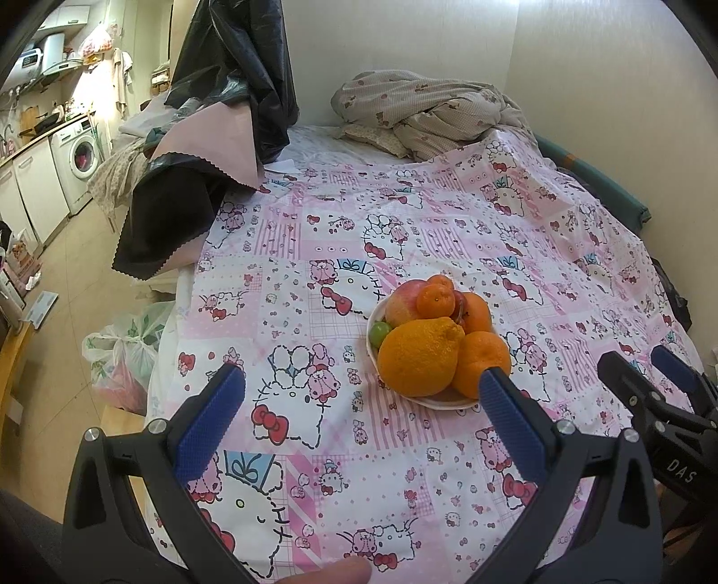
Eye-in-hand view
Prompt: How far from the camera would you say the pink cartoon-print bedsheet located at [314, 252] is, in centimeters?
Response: 49.2 cm

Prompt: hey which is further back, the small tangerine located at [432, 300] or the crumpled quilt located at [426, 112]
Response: The crumpled quilt

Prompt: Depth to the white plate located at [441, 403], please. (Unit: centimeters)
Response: 29.1 cm

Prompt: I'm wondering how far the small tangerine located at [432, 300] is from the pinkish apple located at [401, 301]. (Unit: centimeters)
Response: 5.0 cm

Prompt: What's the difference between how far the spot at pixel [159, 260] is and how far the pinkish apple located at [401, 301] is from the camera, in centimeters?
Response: 5.2 cm

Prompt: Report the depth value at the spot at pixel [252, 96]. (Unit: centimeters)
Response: 54.8 cm

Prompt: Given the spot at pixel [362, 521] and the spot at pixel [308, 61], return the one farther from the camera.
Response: The spot at pixel [308, 61]

